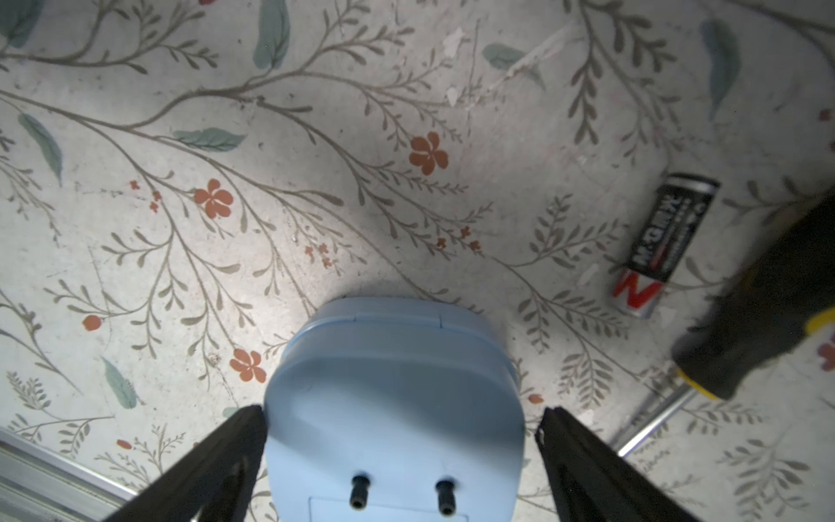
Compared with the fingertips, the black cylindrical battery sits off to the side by 0.09 m to the right.
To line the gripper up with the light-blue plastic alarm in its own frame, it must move 0.01 m up.
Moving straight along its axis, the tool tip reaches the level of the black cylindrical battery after 0.03 m.
